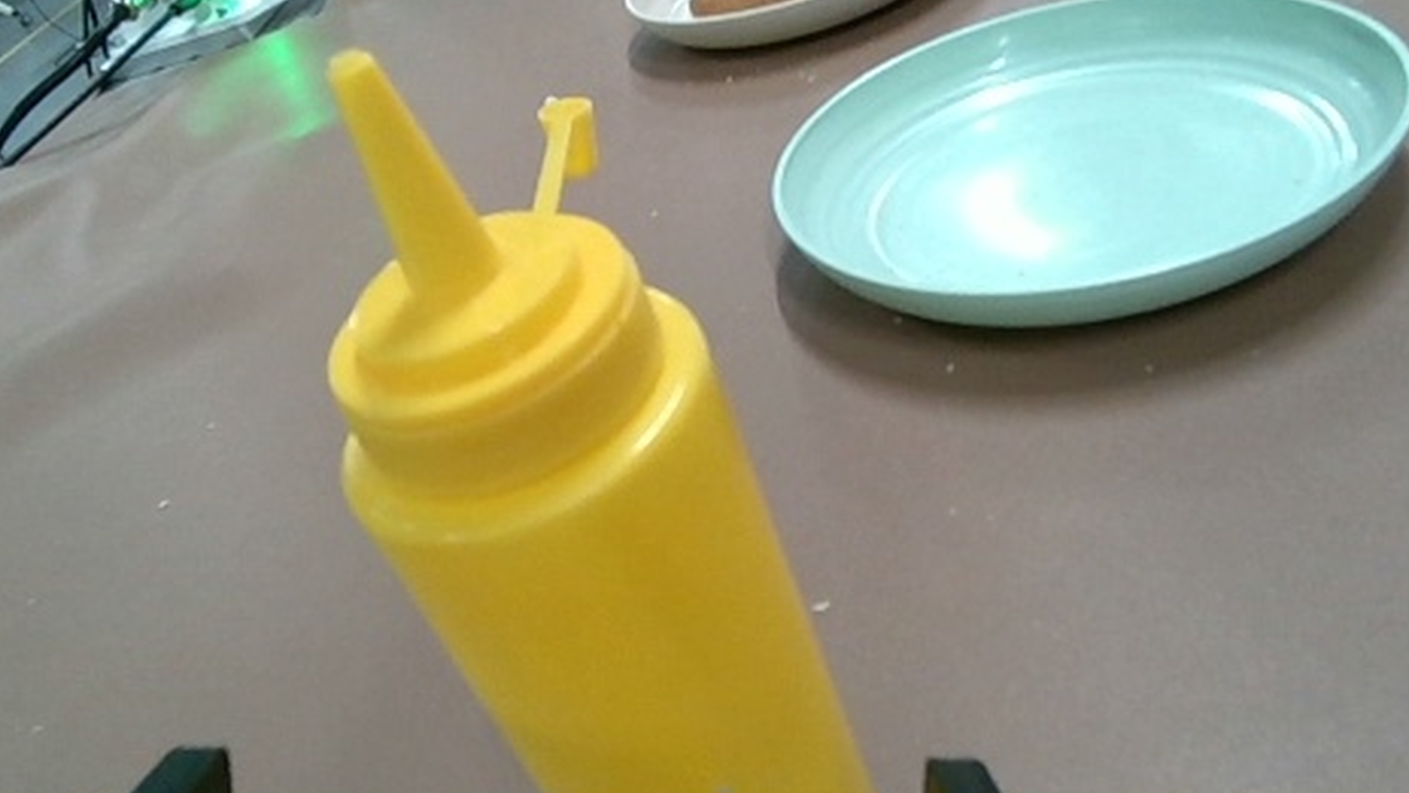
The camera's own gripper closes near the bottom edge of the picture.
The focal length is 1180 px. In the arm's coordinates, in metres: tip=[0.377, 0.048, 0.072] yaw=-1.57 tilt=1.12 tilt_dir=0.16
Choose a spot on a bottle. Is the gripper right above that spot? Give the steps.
Bottle: pixel (602, 593)
Spot straight below the gripper: (589, 782)
Offset right in the picture: about 0.017 m
Offset up in the picture: about -0.005 m, ignoring height (the point only appears above the landing spot because of the viewpoint)
Picture right, in the arm's axes = (cos(yaw), sin(yaw)) = (cos(-1.57), sin(-1.57)) = (0.001, -1.000)
Picture up, in the arm's axes = (-sin(yaw), cos(yaw)) = (1.000, 0.001)
Move = offset right * picture right + offset up * picture up = 0.017 * (0.001, -1.000) + (-0.005) * (1.000, 0.001) = (-0.005, -0.017) m
New position = tip + move = (0.377, 0.048) + (-0.005, -0.017) = (0.372, 0.031) m
Length of the move = sqrt((-0.005)^2 + (-0.017)^2) = 0.018 m
Lined up (within 0.02 m)? 0.018 < 0.02, so yes
